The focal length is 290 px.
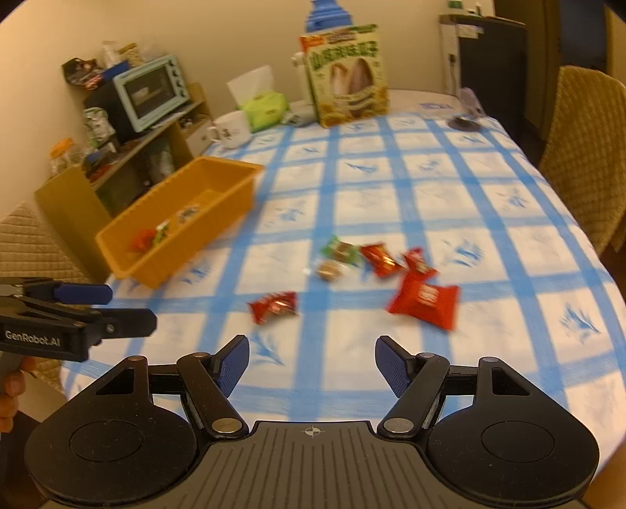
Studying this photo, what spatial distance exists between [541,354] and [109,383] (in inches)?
12.58

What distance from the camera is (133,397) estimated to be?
60 mm

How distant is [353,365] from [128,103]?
4.233ft

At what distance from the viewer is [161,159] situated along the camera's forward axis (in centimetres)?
119.1

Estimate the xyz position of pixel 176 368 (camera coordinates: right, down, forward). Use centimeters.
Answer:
(-4.3, 3.1, 8.3)

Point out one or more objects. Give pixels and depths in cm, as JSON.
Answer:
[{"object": "small red packet", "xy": [273, 305], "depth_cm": 30.5}, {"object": "toaster oven", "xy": [150, 91], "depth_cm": 102.6}]

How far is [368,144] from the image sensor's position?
0.55 m

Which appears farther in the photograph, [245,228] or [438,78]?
[438,78]

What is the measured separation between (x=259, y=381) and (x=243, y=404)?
28 mm

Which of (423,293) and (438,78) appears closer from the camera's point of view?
(423,293)

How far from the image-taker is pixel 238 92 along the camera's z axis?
27.23 inches

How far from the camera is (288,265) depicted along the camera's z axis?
1.182ft

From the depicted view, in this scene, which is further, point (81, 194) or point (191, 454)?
point (81, 194)

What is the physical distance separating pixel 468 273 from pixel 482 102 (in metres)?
0.95

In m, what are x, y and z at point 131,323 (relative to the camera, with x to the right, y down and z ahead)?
(-0.116, 0.034, 0.161)

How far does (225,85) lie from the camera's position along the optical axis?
1.24m

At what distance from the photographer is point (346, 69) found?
1.829ft

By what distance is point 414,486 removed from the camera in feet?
0.13
